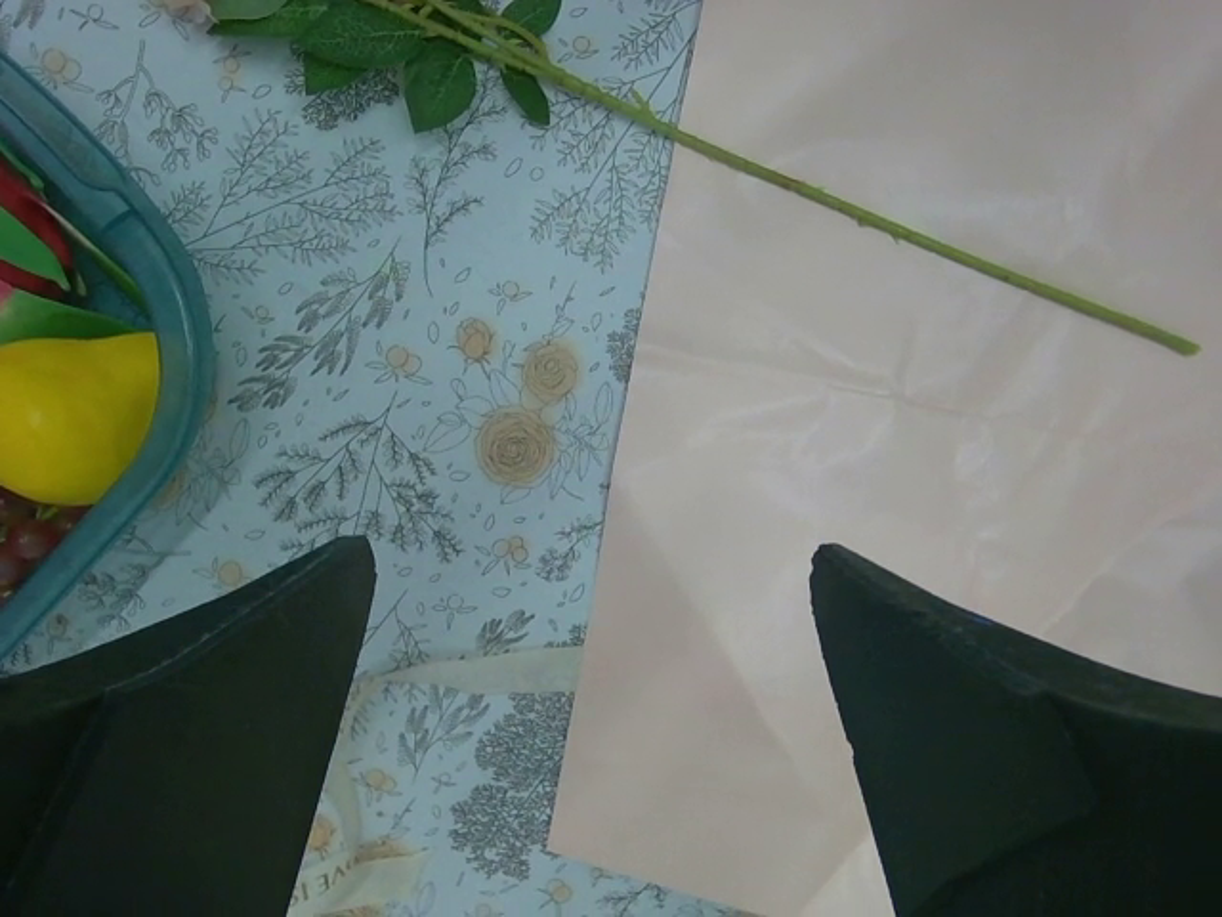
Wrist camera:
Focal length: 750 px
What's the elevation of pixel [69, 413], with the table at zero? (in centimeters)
7.3 centimetres

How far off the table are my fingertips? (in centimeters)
22.5 centimetres

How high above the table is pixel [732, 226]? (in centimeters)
0.0 centimetres

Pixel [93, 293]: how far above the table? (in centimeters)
1.7 centimetres

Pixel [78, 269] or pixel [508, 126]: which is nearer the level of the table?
pixel [508, 126]

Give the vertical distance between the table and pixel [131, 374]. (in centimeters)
5.2 centimetres

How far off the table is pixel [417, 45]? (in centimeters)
2.2 centimetres

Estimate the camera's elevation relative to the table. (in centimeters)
37.1 centimetres

